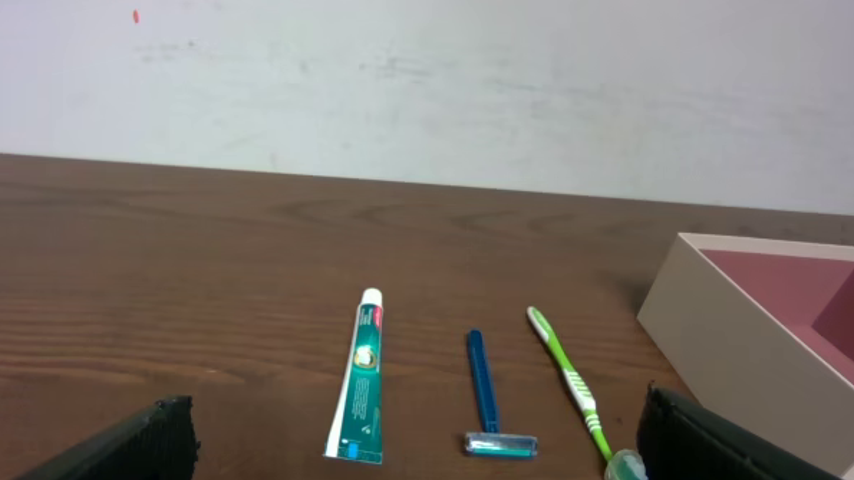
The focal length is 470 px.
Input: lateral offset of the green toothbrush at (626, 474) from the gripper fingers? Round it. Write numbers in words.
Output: five inches right
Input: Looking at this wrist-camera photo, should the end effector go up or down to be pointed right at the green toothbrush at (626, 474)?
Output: down
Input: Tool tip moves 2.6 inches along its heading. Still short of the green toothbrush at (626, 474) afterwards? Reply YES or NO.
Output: YES
